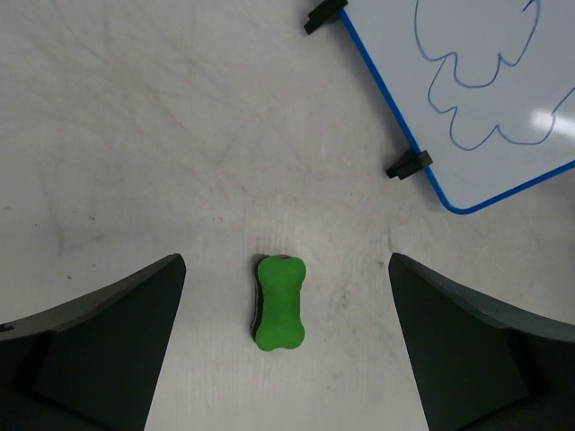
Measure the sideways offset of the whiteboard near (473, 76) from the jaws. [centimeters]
right by 14.8 centimeters

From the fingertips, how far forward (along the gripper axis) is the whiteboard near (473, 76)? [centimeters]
18.3 centimeters

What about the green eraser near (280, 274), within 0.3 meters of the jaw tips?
yes

